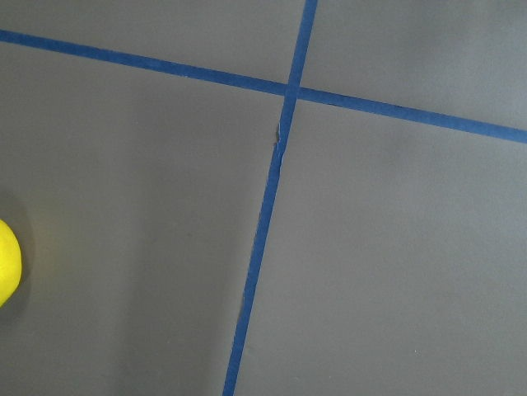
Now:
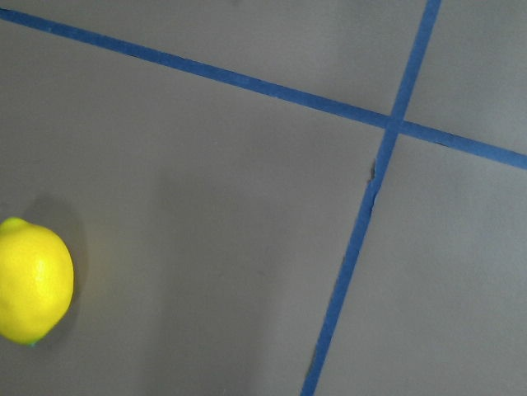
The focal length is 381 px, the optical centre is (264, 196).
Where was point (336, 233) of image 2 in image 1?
[251, 193]
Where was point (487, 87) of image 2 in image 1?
[369, 50]
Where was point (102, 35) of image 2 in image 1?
[24, 34]
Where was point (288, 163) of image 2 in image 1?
[203, 135]
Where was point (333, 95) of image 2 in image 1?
[236, 70]
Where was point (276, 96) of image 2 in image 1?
[186, 75]
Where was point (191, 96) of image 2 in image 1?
[110, 83]
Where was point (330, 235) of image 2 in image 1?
[246, 195]
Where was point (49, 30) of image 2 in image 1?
out of view
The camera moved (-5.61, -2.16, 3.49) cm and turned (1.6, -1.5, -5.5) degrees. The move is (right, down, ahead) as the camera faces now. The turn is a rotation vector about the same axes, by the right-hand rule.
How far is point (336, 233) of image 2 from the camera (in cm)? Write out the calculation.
Match in image 1: (251, 193)
Lens distortion: small
Without the rotation = (251, 193) rotated by (-1.6, 1.5, 5.5) degrees = (261, 203)
Parallax in x = 261 - 336 = -75 px
Pixels from centre = 261 - 264 = -3 px
Depth = (focal length * move right - pixels from centre * move ahead) / parallax = (381 * (-5.61) - (-3) * 3.49) / (-75) = (-2137.41 - (-10.47)) / (-75) = -2126.94 / (-75) = 28.4 cm
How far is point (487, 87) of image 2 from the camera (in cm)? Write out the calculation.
Match in image 1: (369, 50)
Lens distortion: small
Without the rotation = (369, 50) rotated by (-1.6, 1.5, 5.5) degrees = (392, 72)
Parallax in x = 392 - 487 = -95 px
Pixels from centre = 392 - 264 = 128 px
Depth = (focal length * move right - pixels from centre * move ahead) / parallax = (381 * (-5.61) - 128 * 3.49) / (-95) = (-2137.41 - 446.72) / (-95) = -2584.13 / (-95) = 27.2 cm
